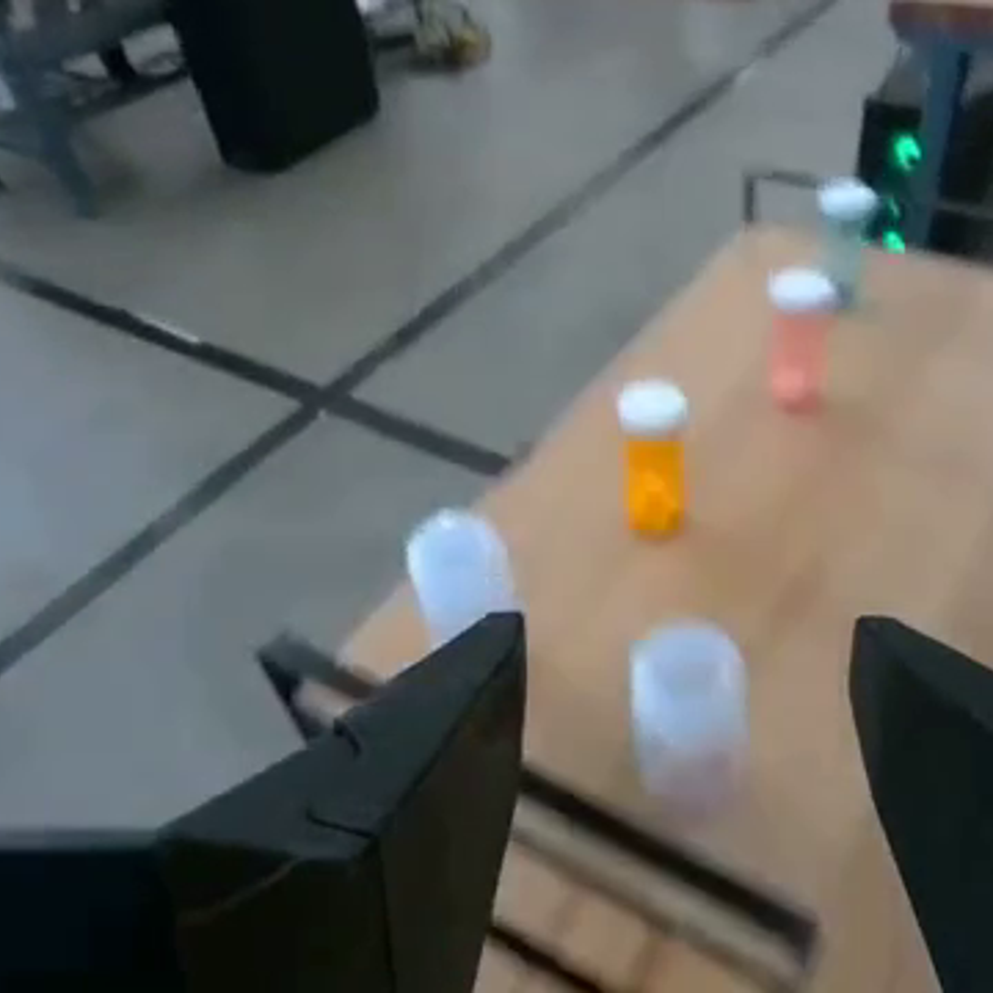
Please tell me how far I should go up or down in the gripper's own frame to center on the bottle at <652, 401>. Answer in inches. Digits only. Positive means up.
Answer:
-0.9
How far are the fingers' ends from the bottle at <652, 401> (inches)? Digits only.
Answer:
9.3
